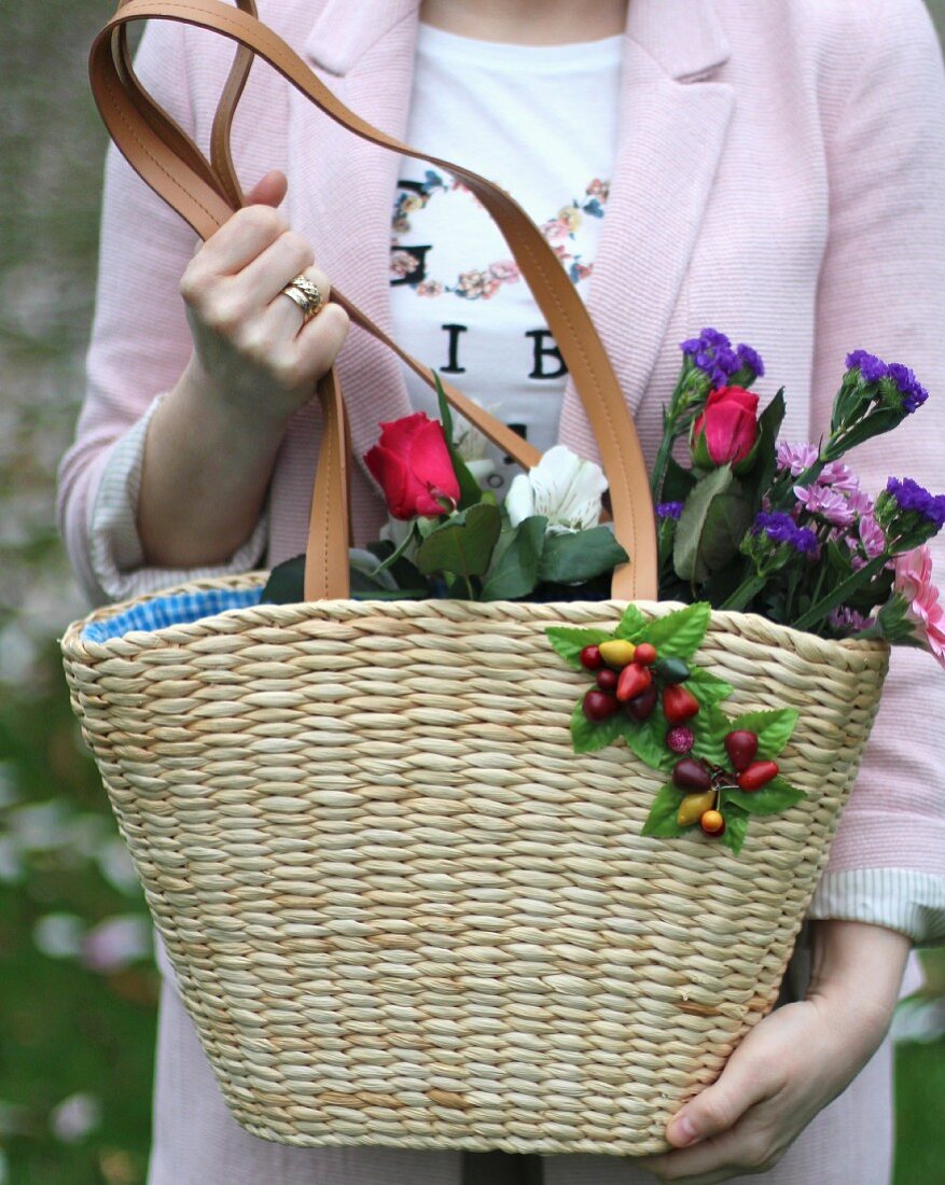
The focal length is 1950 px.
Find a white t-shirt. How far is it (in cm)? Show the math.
Pixel: (461, 241)
Endpoints: (494, 487), (522, 46)
Size in the image = √((522 − 494)² + (487 − 46)²) = 442 px
Actual size ≈ 25.0 cm
Distance = focal length × actual size / size in the image = 1950 × 25.0 / 442 = 110.3 cm
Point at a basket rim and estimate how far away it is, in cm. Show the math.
Pixel: (416, 611)
Endpoints: (72, 623), (885, 646)
Size in the image = √((885 − 72)² + (646 − 623)²) = 813 px
Actual size ≈ 37.5 cm
Distance = focal length × actual size / size in the image = 1950 × 37.5 / 813 = 89.9 cm
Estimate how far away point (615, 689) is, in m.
0.891
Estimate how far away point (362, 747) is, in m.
0.907
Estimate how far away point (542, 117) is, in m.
1.125
